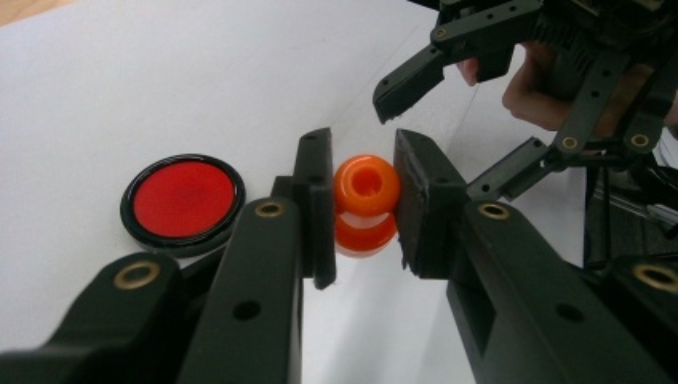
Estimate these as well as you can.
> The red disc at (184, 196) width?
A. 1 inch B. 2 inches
B
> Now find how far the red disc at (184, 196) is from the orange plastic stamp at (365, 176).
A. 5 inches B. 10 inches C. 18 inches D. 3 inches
A
